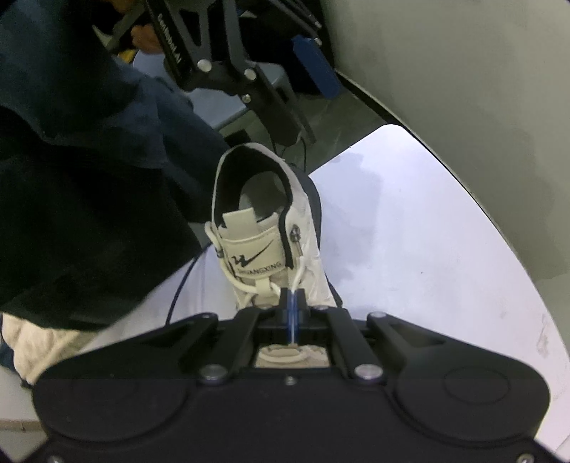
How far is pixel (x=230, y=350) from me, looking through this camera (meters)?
0.068 meters
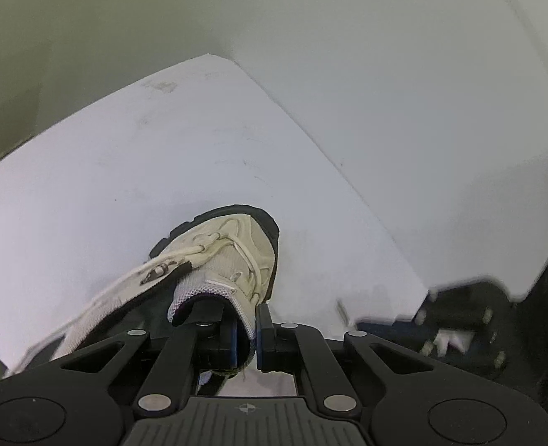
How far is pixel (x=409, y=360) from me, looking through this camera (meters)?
0.078 meters
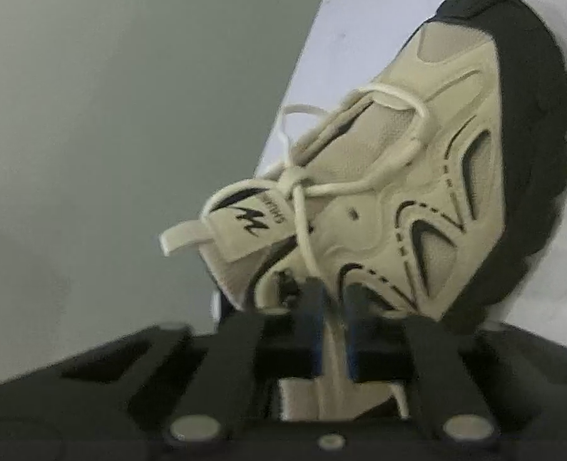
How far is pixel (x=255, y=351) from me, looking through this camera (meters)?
0.085 meters
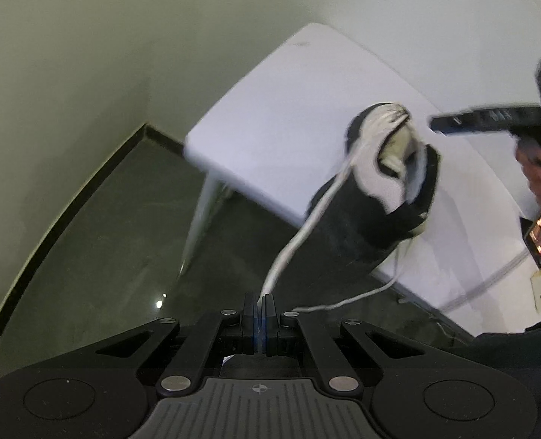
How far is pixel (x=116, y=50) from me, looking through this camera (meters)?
0.560 meters
